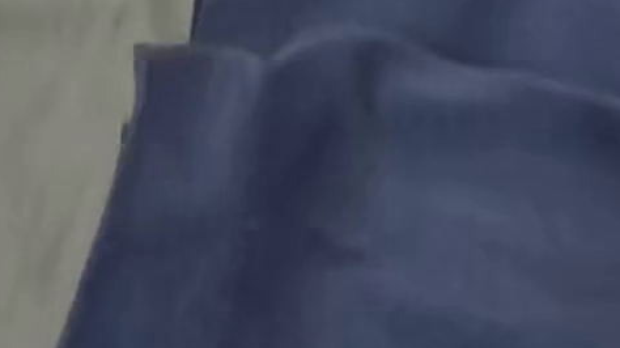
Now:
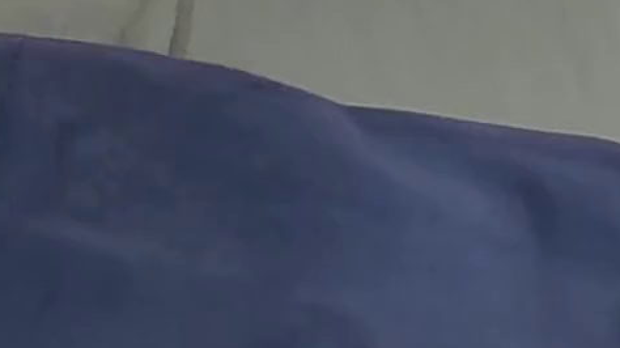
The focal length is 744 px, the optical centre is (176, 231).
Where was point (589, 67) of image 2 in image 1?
out of view
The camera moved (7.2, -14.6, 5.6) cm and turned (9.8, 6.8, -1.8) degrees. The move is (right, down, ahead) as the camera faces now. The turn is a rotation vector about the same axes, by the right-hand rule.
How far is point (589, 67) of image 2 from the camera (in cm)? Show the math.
In image 1: out of view, so can't triangulate
Depth by eye ≈ 25.2 cm
